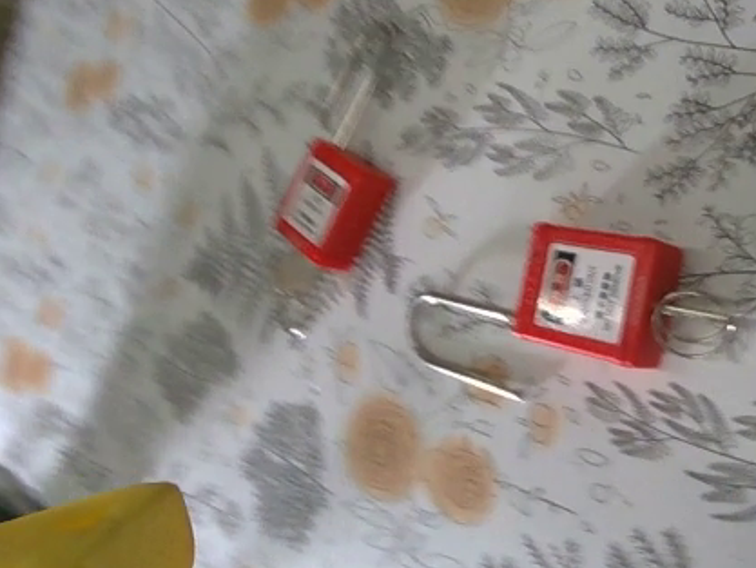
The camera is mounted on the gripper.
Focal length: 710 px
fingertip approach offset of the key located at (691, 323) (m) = 0.117
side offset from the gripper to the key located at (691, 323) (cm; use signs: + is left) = -6.5
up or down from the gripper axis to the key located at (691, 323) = down
